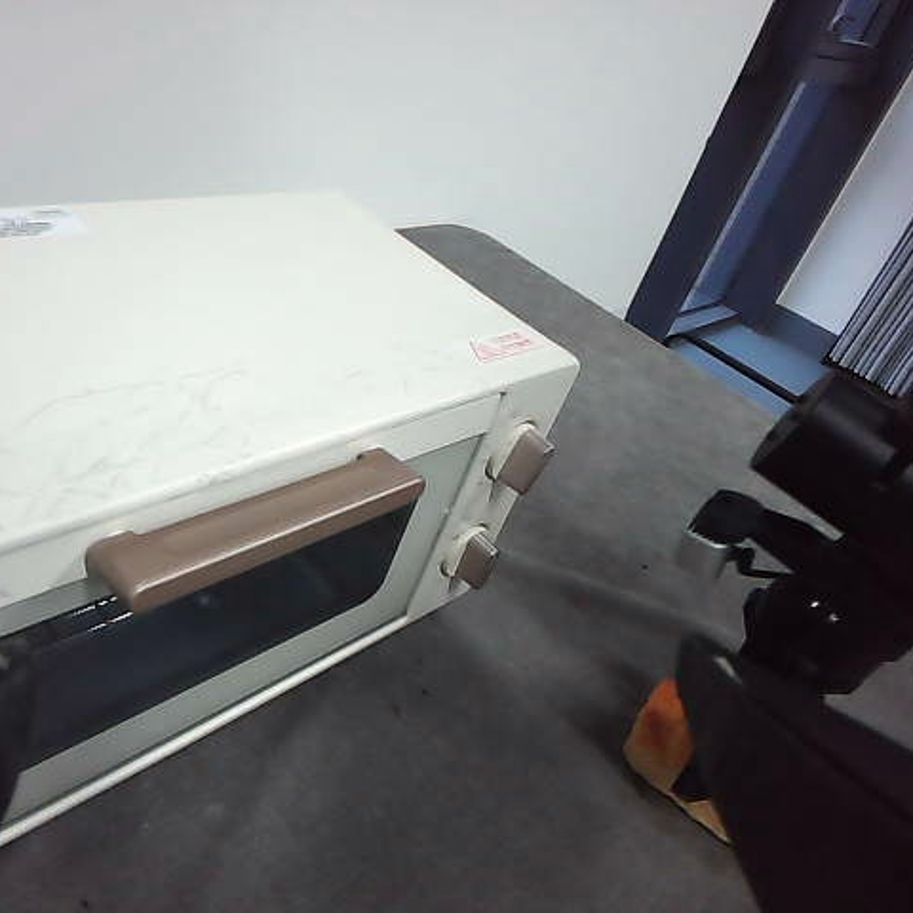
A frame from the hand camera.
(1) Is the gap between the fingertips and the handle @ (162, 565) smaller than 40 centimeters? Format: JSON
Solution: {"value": true}
